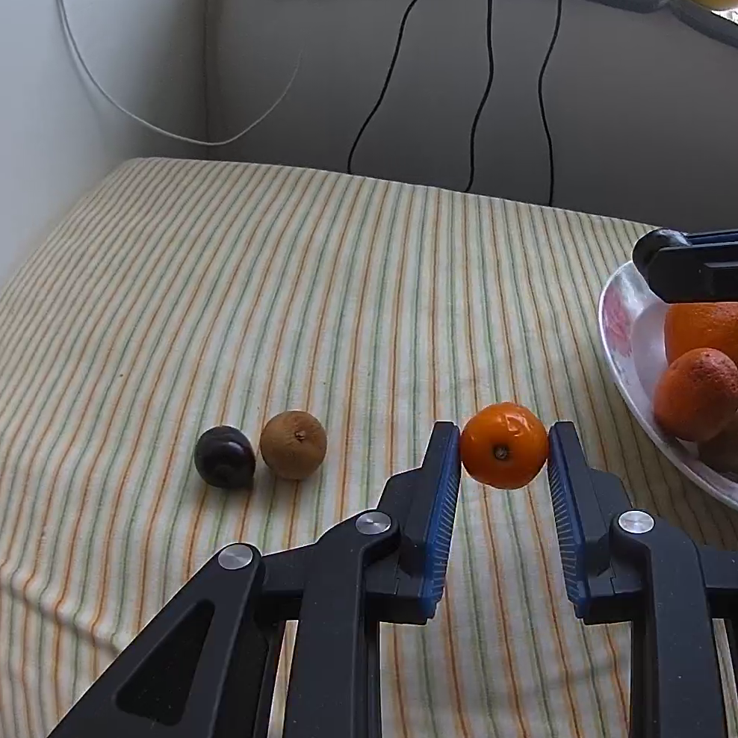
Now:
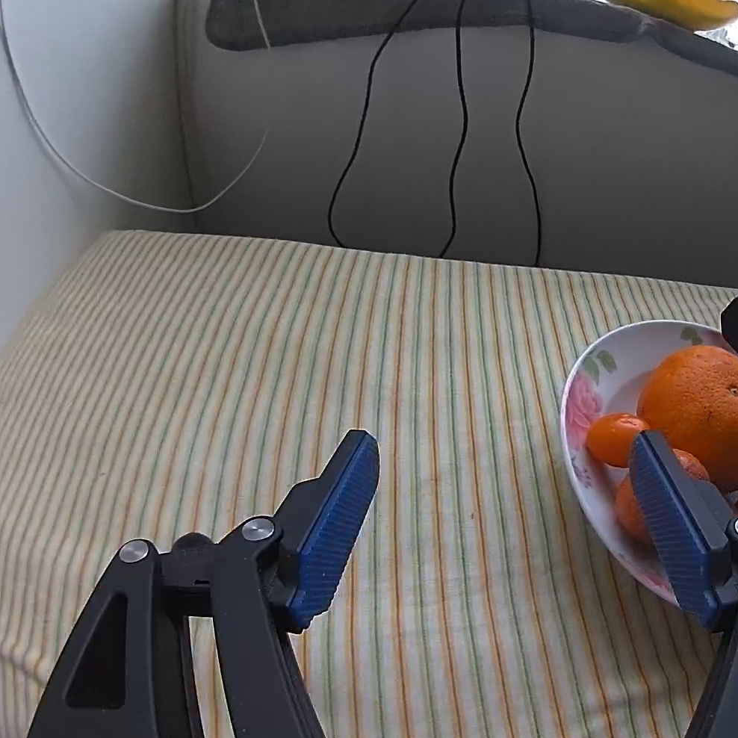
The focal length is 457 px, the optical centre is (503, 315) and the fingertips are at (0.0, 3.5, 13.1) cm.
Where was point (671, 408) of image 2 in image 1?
[700, 316]
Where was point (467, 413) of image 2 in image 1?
[502, 323]
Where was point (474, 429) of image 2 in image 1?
[510, 337]
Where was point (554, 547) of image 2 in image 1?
[589, 448]
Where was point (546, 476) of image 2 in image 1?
[580, 384]
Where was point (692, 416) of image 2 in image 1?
[720, 323]
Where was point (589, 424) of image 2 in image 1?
[622, 332]
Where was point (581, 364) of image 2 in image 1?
[609, 287]
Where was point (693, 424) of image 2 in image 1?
[722, 331]
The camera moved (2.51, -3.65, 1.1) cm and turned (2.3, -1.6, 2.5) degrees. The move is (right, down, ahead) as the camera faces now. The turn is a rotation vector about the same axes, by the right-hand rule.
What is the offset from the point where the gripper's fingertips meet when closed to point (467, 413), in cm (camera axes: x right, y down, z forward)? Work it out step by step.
Same point in image 1: (502, 323)
Lens distortion: small
With the camera's turn undone = (502, 323) rotated by (-2.3, 1.6, -2.5) degrees = (516, 341)
Shift in y = 341 - 413 = -72 px
Pixels from centre = 341 - 315 = 26 px
Depth = (focal length * move down - pixels from centre * move ahead) / shift = (457 * (-3.65) - 26 * 1.1) / (-72) = (-1668.05 - 28.6) / (-72) = -1696.65 / (-72) = 23.6 cm
Right of the camera = (x - centre x) * depth / focal length = (467 - 503) * 23.6 / 457 = -1.9 cm
Down from the camera = (y - centre y) * depth / focal length = (413 - 315) * 23.6 / 457 = 5.1 cm
From the fingertips = (right, down, depth) - fingertips = (-1.9, 5.1, 23.6) - (0.0, 3.5, 13.1) = (-1.9, 1.6, 10.5) cm
If I closed now, would that point be between the fingertips? no
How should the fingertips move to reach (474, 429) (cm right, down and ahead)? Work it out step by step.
Same point in image 1: (510, 337)
Lens distortion: small
With the camera's turn undone = (510, 337) rotated by (-2.3, 1.6, -2.5) degrees = (524, 355)
Shift in y = 355 - 429 = -74 px
Pixels from centre = 355 - 315 = 40 px
Depth = (focal length * move down - pixels from centre * move ahead) / shift = (457 * (-3.65) - 40 * 1.1) / (-74) = (-1668.05 - 44) / (-74) = -1712.05 / (-74) = 23.1 cm
Right of the camera = (x - centre x) * depth / focal length = (474 - 503) * 23.1 / 457 = -1.5 cm
Down from the camera = (y - centre y) * depth / focal length = (429 - 315) * 23.1 / 457 = 5.8 cm
From the fingertips = (right, down, depth) - fingertips = (-1.5, 5.8, 23.1) - (0.0, 3.5, 13.1) = (-1.5, 2.3, 10.0) cm
If I closed now, would that point be between the fingertips? no
